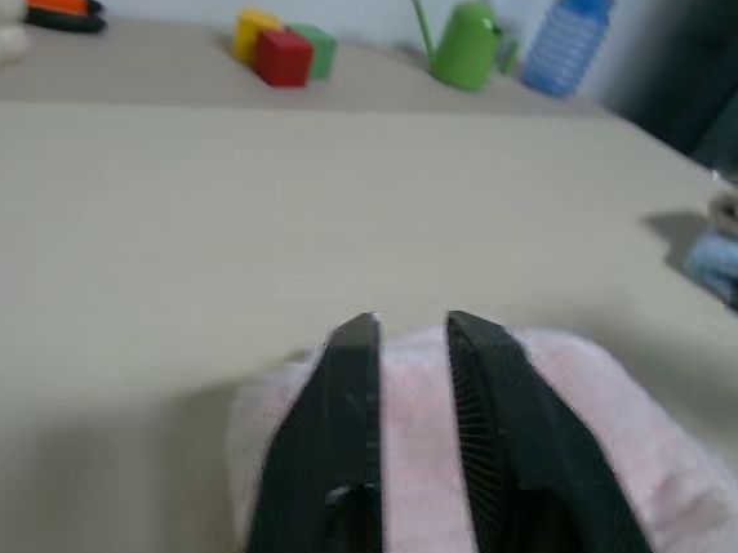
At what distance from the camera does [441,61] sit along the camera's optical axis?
604 millimetres

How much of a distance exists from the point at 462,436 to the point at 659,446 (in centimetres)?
16.5

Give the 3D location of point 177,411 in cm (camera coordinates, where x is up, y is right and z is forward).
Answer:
(-4.9, -6.9, 18.1)

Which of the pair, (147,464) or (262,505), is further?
(147,464)

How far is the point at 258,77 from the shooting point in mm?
461

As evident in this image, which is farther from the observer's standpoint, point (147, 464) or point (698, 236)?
point (698, 236)

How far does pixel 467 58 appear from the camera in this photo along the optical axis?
23.28 inches

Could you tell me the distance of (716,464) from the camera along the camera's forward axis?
21.2 centimetres

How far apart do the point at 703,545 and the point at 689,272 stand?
277mm

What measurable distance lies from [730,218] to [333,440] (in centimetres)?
47.3

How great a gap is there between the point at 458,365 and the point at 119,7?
533 mm

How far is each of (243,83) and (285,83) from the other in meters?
0.038

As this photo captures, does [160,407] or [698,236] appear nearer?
[160,407]

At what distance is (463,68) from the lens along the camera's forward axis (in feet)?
1.970

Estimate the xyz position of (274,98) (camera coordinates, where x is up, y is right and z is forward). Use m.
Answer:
(0.152, -0.081, 0.436)

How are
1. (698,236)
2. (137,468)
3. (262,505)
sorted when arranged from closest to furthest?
1. (262,505)
2. (137,468)
3. (698,236)

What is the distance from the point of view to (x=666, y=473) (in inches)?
7.79

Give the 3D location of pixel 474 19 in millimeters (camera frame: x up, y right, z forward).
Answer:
(287, 117, 569)

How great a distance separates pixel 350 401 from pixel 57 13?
47.9 centimetres

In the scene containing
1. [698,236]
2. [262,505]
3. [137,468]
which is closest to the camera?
[262,505]

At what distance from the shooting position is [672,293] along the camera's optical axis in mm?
378

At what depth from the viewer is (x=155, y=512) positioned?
15.4cm

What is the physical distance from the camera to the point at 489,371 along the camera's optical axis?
0.073 metres
